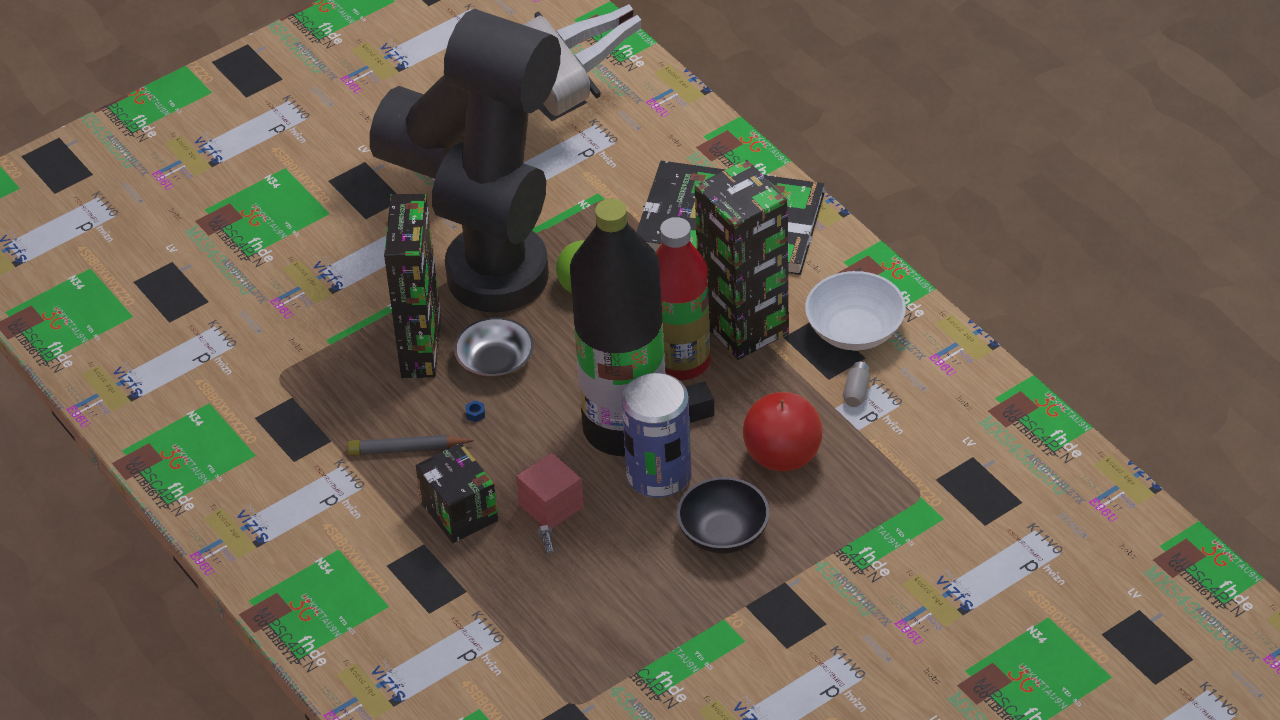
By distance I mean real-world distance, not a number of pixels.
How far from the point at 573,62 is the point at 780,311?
1.243 ft

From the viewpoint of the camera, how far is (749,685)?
10.369 feet

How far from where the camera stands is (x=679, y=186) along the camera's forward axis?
3601 millimetres

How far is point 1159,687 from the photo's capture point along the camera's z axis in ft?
10.300

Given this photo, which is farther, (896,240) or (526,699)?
(896,240)

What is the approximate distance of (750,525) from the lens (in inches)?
129.43

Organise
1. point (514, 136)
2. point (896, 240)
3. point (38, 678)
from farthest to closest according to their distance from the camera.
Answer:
1. point (896, 240)
2. point (38, 678)
3. point (514, 136)

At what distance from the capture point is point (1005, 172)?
460.8 centimetres

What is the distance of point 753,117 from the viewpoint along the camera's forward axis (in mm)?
4704

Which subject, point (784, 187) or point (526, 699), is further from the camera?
point (784, 187)

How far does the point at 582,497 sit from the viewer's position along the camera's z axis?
3307 millimetres

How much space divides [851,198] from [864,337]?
114.8 centimetres

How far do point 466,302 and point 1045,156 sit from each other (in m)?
1.369

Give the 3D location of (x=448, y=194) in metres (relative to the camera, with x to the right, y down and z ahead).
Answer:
(-0.199, -0.172, 3.422)

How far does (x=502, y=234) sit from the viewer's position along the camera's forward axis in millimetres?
3417

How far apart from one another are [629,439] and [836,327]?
0.312 meters

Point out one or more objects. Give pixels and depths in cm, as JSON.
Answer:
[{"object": "bottle", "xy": [683, 302], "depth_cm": 334.5}, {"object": "nut", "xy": [475, 415], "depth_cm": 339.5}]

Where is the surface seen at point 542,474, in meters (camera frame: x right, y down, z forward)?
(-0.097, 0.114, 3.290)
